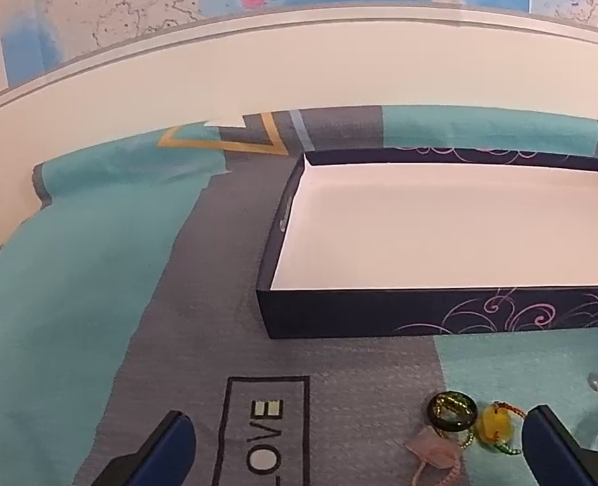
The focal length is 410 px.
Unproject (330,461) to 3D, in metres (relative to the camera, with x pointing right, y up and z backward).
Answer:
(0.011, -0.086, -0.145)

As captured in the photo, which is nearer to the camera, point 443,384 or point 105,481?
point 105,481

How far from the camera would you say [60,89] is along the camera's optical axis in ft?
1.387

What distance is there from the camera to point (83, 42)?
39.1cm

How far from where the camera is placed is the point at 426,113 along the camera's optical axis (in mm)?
391

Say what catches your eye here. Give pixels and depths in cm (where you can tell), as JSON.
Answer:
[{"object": "dark green ring", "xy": [451, 409]}, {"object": "yellow charm", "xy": [497, 427], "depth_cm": 13.6}, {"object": "pink trinket", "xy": [434, 459], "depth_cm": 13.8}]

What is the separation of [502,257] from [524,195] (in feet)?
0.330

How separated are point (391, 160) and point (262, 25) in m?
0.199

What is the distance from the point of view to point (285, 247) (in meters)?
0.273

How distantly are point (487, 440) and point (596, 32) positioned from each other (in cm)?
44.8

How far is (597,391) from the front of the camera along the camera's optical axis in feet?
0.475

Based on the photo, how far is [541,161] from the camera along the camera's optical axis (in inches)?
12.21

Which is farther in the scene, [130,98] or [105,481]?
[130,98]

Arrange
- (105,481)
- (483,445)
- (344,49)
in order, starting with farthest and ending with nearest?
(344,49) → (483,445) → (105,481)

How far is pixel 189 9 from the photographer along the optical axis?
1.217 ft

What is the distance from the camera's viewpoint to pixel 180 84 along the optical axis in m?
0.416

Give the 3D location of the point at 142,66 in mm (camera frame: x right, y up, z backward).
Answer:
(-181, 202, -407)

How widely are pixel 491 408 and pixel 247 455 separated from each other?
0.342ft
